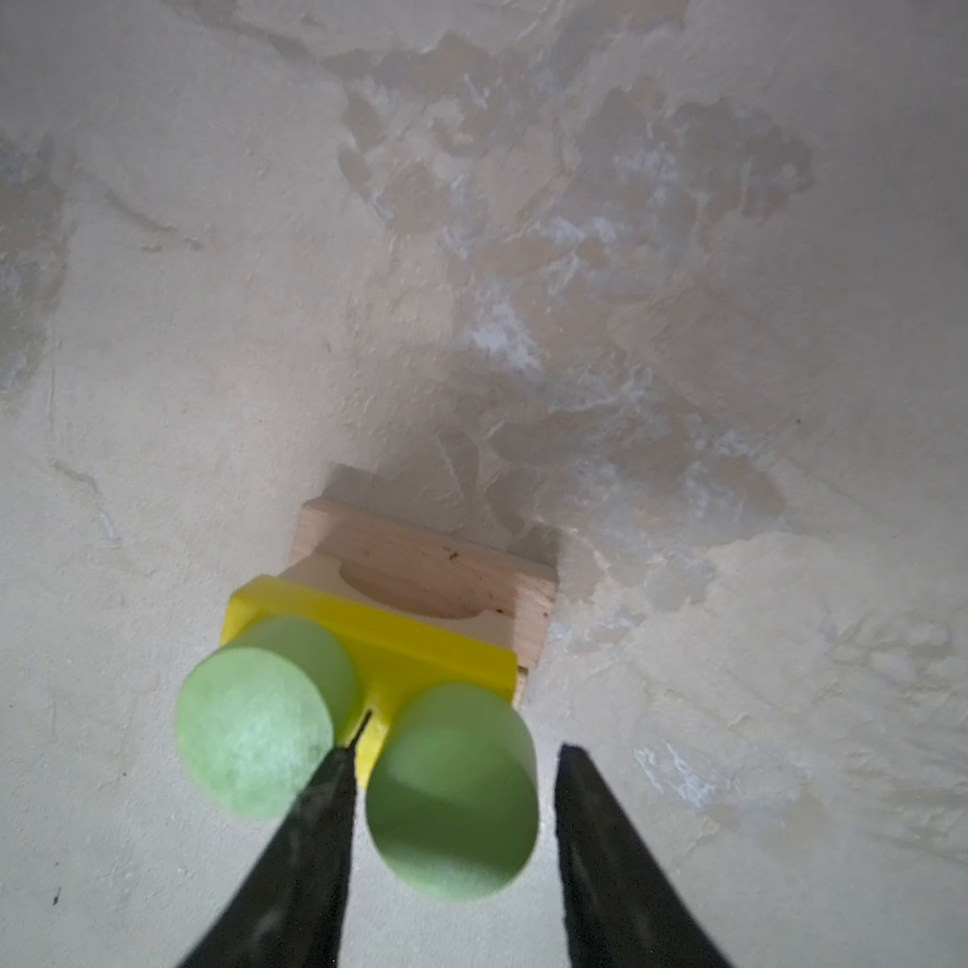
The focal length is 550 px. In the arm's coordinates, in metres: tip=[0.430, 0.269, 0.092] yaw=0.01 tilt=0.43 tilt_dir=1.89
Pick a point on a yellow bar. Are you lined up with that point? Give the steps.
Yellow bar: pixel (403, 642)
Where the gripper would land: (450, 788)
Offset right in the picture ≈ -0.012 m
Offset up in the picture ≈ 0.019 m
Picture right, in the arm's axes = (cos(yaw), sin(yaw)) = (cos(0.01), sin(0.01)) = (1.000, 0.010)
Picture up, in the arm's axes = (-sin(yaw), cos(yaw)) = (-0.010, 1.000)
Move = offset right · picture right + offset up · picture up = -0.012 · (1.000, 0.010) + 0.019 · (-0.010, 1.000) = (-0.012, 0.019) m
Target = tip + move = (0.430, 0.269) + (-0.012, 0.019) = (0.418, 0.288) m
Distance to move = √((-0.012)² + 0.019²) = 0.022 m
Lined up (within 0.02 m)? 0.022 ≥ 0.02, so no
